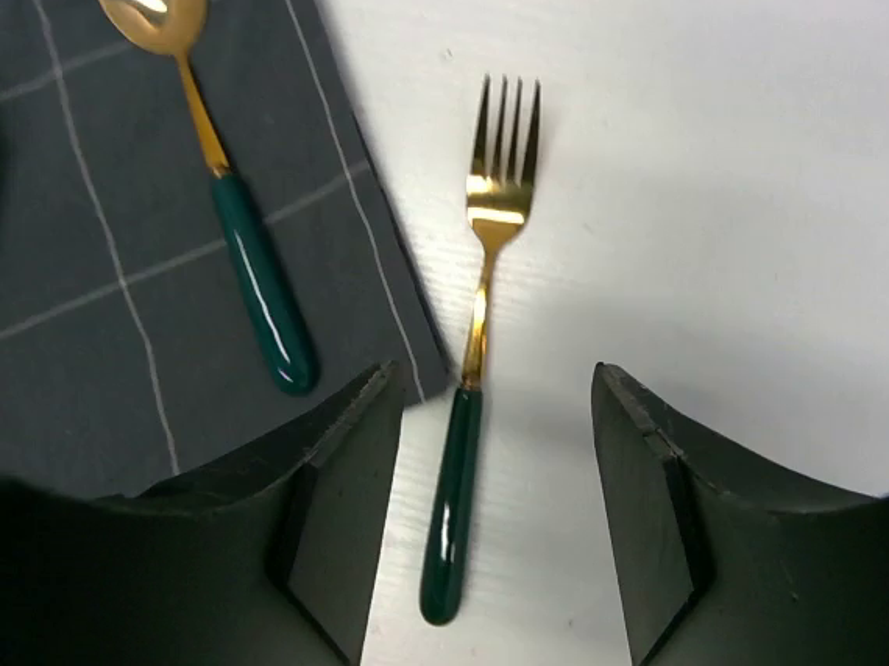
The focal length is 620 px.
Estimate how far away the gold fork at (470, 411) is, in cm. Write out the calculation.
Real size ~ 16.3 cm
Edge pixels: (443, 623), (503, 160)
Apparent size = sqrt((503 - 443)**2 + (623 - 160)**2) = 467 px
Depth = focal length * real size / apparent size = 620 * 16.3 / 467 = 21.6 cm
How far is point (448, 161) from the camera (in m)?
0.226
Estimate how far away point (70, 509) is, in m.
0.041
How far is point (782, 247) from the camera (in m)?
0.217
